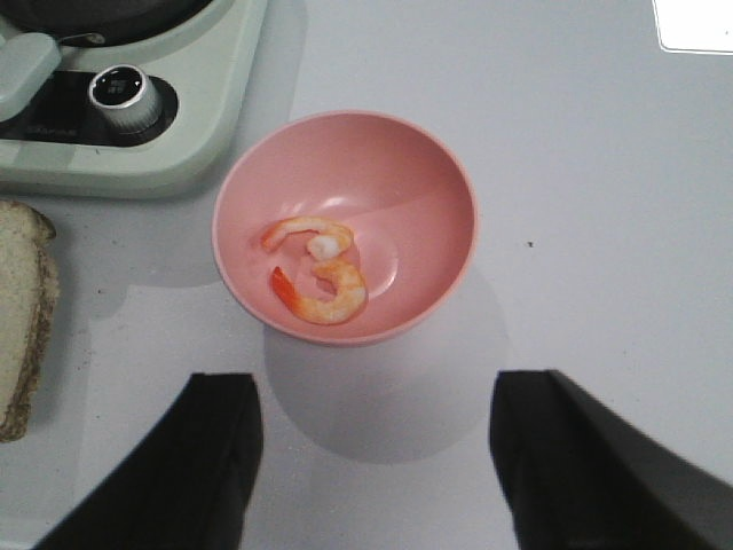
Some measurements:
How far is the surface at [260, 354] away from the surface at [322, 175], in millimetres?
About 111 mm apart.
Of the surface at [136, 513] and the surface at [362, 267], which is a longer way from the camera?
The surface at [362, 267].
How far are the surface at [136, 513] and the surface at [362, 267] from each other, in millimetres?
257 mm or so.
